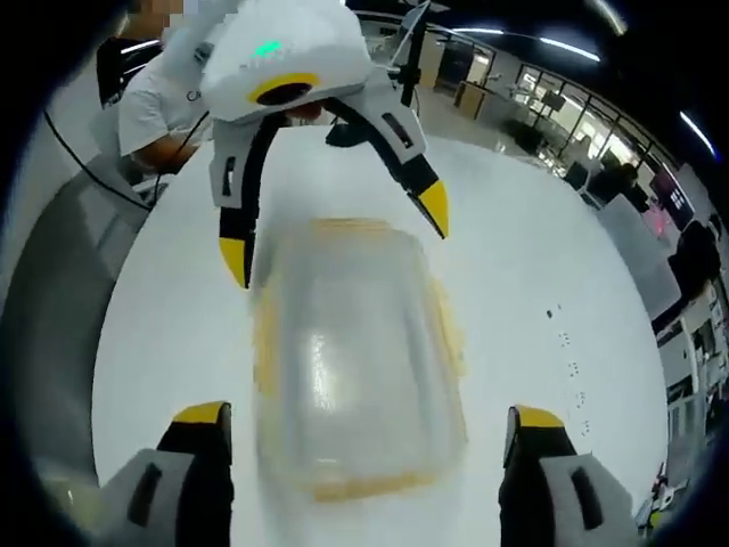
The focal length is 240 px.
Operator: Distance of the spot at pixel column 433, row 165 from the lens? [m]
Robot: Somewhere near 0.397 m.
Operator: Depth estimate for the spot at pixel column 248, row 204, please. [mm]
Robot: Close to 140 mm.
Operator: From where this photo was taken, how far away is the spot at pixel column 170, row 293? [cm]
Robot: Depth: 20.1 cm.
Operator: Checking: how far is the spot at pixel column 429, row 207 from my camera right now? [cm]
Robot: 15.4 cm from the camera.
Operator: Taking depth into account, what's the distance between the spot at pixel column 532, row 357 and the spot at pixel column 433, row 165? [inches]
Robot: They're about 14.4 in apart.
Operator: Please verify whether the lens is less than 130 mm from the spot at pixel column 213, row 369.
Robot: no
